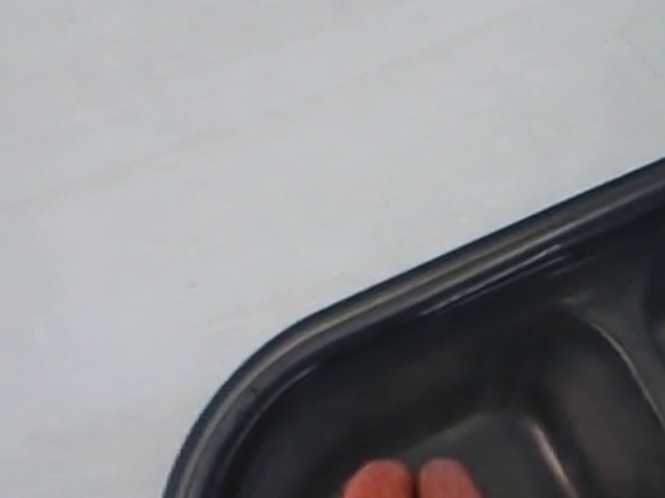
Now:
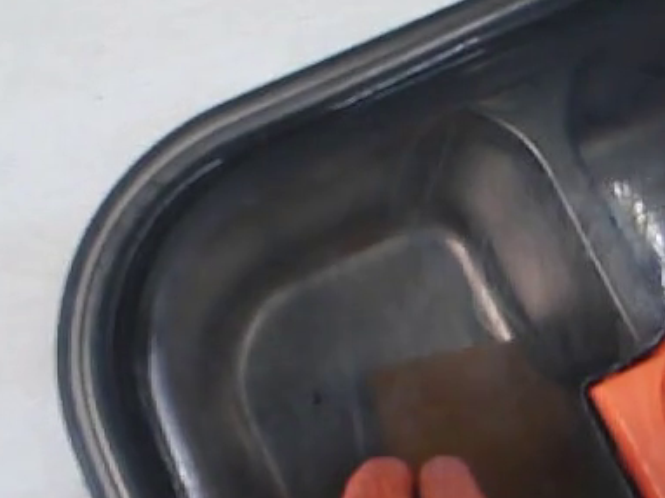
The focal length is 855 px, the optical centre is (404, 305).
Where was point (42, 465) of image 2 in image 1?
out of view
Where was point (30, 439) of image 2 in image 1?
out of view
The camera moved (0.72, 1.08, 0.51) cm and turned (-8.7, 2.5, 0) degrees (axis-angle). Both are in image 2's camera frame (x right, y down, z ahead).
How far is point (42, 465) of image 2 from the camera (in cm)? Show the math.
Match in image 1: out of view, so can't triangulate
Depth: about 16.4 cm
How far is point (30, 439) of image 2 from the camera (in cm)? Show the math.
Match in image 1: out of view, so can't triangulate
Depth: about 16.5 cm
